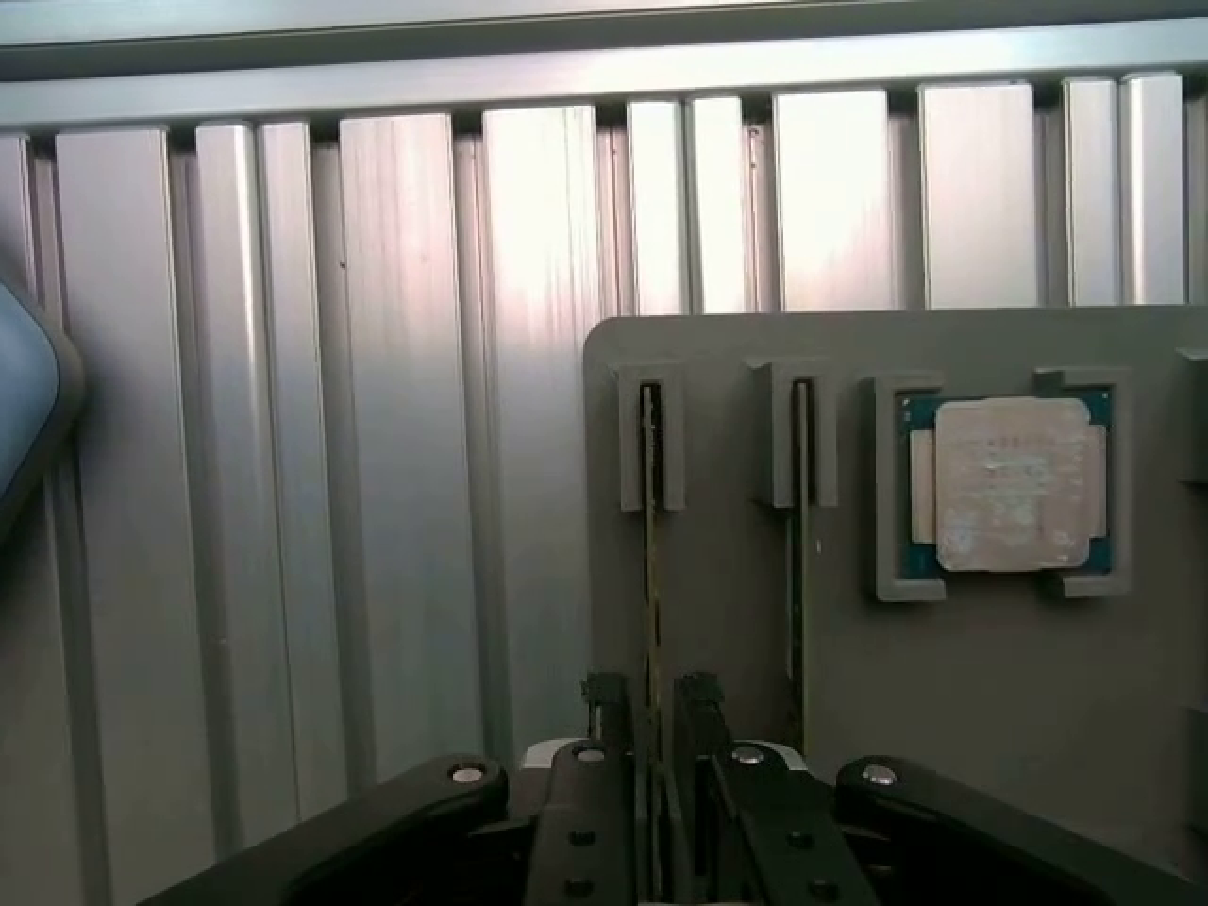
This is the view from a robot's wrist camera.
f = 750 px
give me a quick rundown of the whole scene A black two-finger gripper reaches in from the bottom, with its fingers either side of a thin upright board slotted in a grey fixture. A second thin board stands to its right, and a square chip with a metal lid sits in a bracketed holder beyond that. The fixture rests on a ribbed, silvery surface, and part of a rounded bluish object shows at the left edge.
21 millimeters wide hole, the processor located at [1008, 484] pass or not No
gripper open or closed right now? Slightly open, nearly closed
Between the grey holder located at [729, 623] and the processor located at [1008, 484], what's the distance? ~78 millimeters
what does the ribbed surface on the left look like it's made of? Metal, probably aluminium
